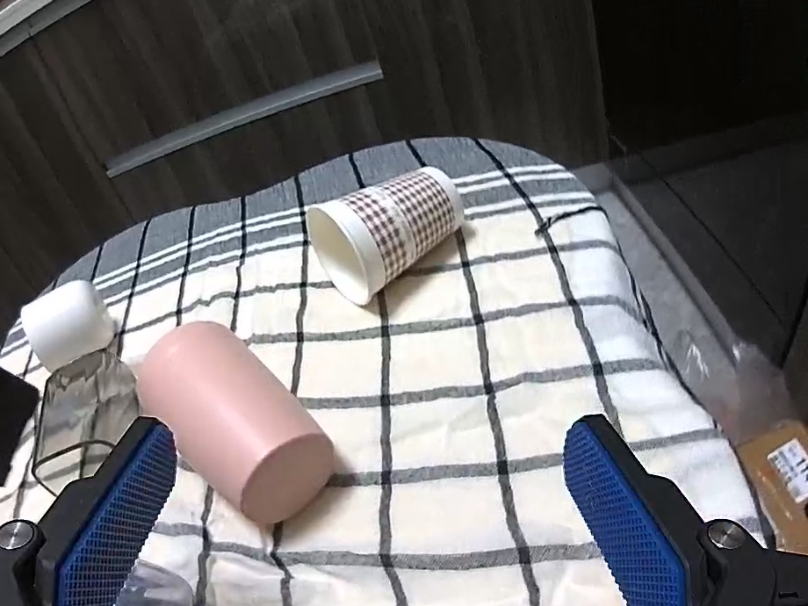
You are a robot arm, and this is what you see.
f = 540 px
If y grows downward from the top of the photo, does the paper cup at pixel 368,236 have a bigger y than the pink cup at pixel 241,430?
Answer: no
If the image were rotated 180 degrees in its own plane, which side of the pink cup at pixel 241,430 would the paper cup at pixel 368,236 be on, right or left?
Answer: left
After rotating the image 360 degrees, does the paper cup at pixel 368,236 appear to the left of the pink cup at pixel 241,430?
Answer: no
